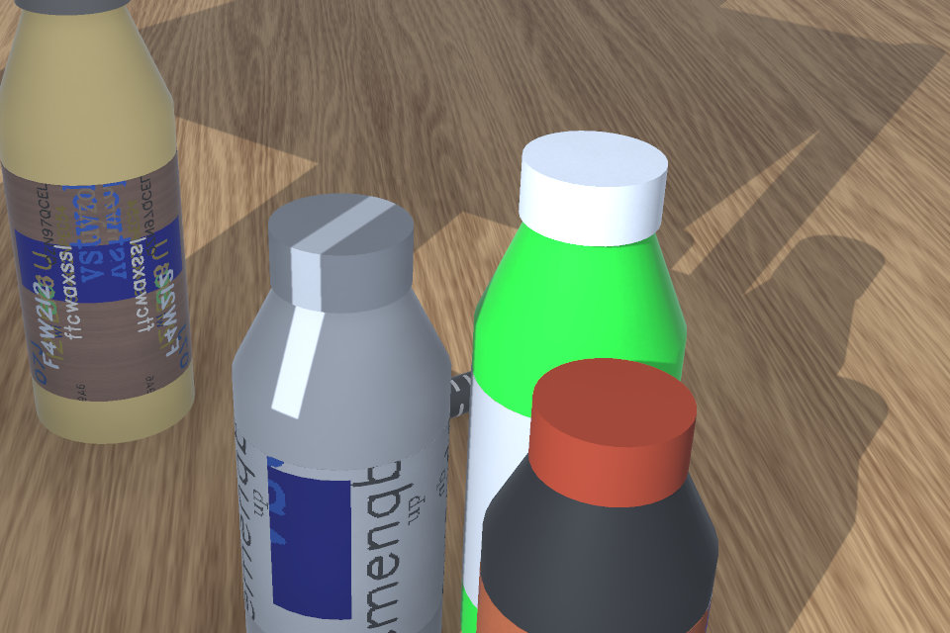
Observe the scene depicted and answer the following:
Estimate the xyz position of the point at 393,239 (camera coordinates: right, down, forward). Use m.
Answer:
(-0.016, -0.015, 0.271)

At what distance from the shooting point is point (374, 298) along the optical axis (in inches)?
10.65

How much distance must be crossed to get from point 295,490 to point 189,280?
8.75 inches

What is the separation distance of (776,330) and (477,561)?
0.199 meters

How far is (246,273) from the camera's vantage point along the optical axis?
49.5 centimetres

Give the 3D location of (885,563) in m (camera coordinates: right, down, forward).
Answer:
(0.111, 0.067, 0.363)

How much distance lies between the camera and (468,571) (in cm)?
31.9

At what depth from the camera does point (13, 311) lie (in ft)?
1.520

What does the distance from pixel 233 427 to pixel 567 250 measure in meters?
0.170

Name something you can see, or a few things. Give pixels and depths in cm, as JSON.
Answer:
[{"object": "bottle", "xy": [601, 511], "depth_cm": 23.9}]

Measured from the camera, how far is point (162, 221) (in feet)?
1.232

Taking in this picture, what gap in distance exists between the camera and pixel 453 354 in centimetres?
45.0

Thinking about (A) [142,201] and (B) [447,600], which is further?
(A) [142,201]

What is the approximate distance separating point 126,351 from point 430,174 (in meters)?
0.226

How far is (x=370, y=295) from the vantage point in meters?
0.270

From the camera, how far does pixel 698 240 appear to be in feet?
1.754

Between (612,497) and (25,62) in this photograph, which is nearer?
(612,497)

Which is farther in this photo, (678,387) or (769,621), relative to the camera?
(769,621)
